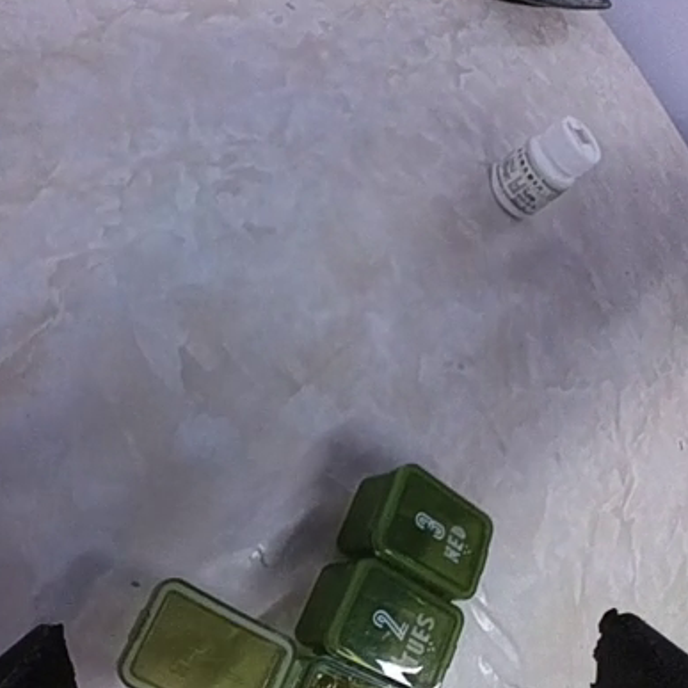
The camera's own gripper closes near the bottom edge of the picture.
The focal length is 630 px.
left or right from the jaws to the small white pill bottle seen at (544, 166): right
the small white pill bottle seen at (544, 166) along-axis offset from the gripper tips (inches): 8
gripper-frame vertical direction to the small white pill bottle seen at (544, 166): up
